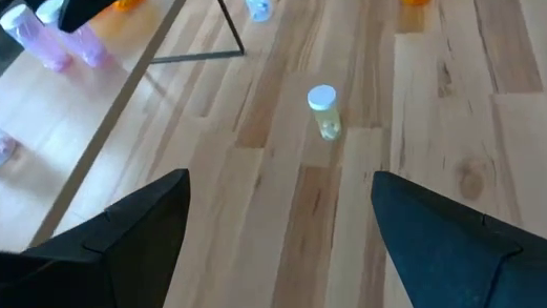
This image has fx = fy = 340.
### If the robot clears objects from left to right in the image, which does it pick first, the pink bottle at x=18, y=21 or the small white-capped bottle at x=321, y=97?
The pink bottle

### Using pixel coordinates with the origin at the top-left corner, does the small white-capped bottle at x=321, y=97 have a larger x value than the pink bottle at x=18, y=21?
Yes

